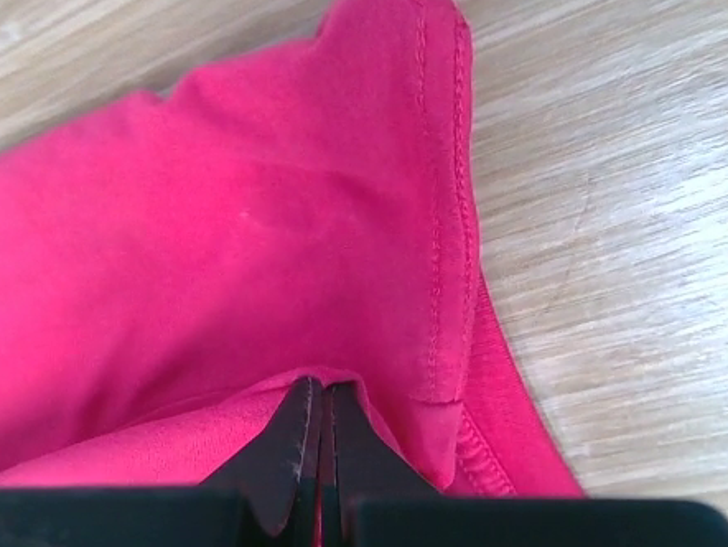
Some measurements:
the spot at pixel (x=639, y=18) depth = 147 millimetres
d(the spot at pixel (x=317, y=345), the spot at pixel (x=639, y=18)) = 110 millimetres
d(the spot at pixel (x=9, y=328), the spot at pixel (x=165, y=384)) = 54 millimetres
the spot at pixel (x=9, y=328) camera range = 198 millimetres
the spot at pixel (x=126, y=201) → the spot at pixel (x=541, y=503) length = 166 millimetres
